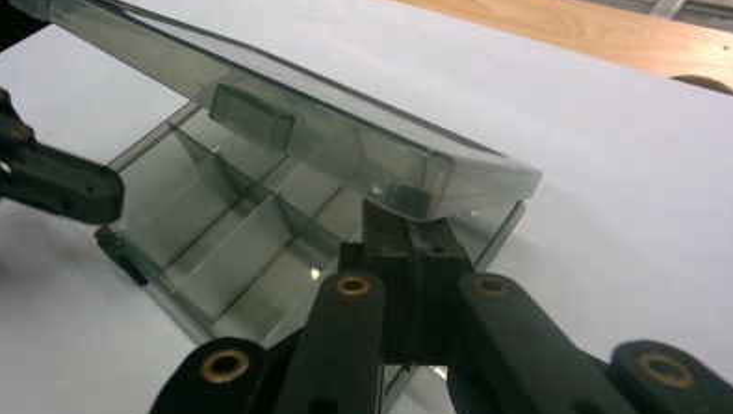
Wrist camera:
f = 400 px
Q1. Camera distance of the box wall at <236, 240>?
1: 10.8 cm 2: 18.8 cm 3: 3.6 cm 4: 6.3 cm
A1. 2

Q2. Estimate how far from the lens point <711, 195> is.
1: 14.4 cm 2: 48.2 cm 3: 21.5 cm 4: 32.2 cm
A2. 3

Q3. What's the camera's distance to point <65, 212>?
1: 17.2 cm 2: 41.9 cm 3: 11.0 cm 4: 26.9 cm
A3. 1

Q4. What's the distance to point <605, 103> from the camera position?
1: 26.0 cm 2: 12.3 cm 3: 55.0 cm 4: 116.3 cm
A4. 1

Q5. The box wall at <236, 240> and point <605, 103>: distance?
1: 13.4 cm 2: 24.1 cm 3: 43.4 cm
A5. 2

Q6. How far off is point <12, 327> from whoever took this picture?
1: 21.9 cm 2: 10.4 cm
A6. 1

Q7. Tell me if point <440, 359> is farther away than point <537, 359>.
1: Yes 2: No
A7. 1

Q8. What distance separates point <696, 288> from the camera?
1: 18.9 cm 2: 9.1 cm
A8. 1

